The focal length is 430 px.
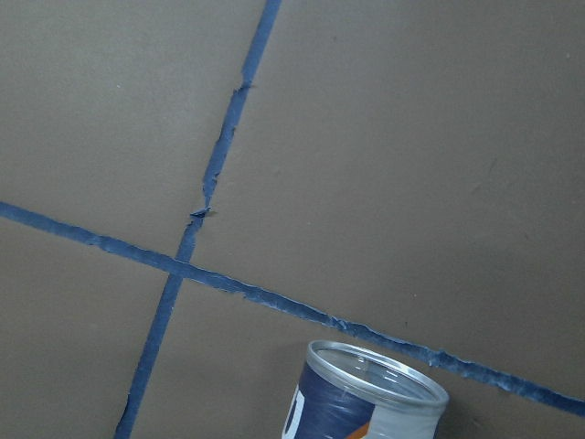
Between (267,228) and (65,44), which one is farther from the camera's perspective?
(65,44)

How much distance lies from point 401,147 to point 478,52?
0.263 feet

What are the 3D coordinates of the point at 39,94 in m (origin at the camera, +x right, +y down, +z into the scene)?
(-0.181, -0.091, 0.303)

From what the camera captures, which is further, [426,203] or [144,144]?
[144,144]

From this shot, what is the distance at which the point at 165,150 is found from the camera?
29.0cm

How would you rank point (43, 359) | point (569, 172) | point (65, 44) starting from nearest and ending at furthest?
point (569, 172)
point (43, 359)
point (65, 44)

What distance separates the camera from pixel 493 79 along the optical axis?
0.273 m

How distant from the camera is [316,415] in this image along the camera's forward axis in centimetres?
20.3

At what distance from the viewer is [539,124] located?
0.267 metres

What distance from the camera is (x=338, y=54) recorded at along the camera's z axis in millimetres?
285

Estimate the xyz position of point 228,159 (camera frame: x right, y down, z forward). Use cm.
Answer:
(-4.3, -4.2, 28.5)

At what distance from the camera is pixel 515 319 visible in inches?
10.09

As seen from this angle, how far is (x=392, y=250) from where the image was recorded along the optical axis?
268 mm

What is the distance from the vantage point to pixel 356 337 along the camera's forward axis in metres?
0.265

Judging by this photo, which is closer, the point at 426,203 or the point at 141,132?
the point at 426,203

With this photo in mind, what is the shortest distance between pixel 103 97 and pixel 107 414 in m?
0.215

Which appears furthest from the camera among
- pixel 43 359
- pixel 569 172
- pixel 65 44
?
pixel 65 44

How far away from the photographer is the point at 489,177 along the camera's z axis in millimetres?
267

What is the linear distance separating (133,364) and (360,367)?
146 mm

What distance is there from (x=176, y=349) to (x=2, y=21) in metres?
0.273

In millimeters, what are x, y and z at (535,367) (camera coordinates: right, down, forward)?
(144, 86, 252)

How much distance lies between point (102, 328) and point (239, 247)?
0.106 meters

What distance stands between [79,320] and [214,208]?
11.8cm
